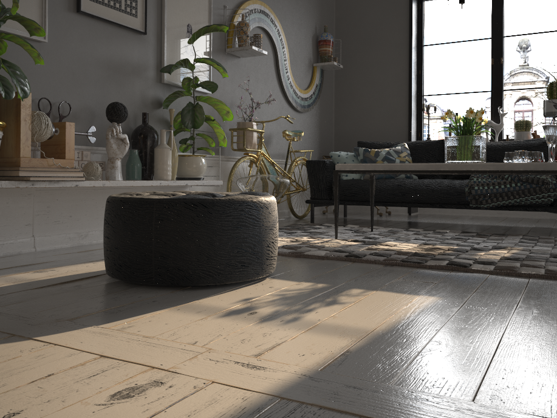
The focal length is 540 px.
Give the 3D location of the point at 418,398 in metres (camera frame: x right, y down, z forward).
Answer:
(0.26, 0.36, 1.04)

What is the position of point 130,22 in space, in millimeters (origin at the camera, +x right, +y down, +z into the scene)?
(-984, -1243, 3506)

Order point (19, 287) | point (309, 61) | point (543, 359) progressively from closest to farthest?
1. point (543, 359)
2. point (19, 287)
3. point (309, 61)

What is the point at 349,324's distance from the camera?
1.55 meters

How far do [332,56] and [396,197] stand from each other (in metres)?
2.20

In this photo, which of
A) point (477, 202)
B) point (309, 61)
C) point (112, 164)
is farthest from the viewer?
point (309, 61)

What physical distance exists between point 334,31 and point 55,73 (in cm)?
424

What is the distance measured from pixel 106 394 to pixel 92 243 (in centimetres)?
242

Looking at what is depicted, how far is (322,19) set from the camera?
6.23 metres

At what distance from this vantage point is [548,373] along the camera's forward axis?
3.86 ft

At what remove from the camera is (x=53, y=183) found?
107 inches

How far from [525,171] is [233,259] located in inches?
70.0

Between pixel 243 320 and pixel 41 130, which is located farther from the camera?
pixel 41 130

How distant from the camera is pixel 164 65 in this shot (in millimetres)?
3807

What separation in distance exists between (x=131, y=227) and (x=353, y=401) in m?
1.23

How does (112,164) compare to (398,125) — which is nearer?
(112,164)

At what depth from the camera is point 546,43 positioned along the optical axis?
107ft

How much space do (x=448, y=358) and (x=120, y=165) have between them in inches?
98.0

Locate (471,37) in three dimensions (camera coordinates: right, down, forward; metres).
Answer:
(12.67, -11.24, 34.79)

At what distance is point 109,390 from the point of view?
3.48 ft

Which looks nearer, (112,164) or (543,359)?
(543,359)

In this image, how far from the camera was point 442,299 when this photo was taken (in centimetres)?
188

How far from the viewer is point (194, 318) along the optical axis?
5.24 feet
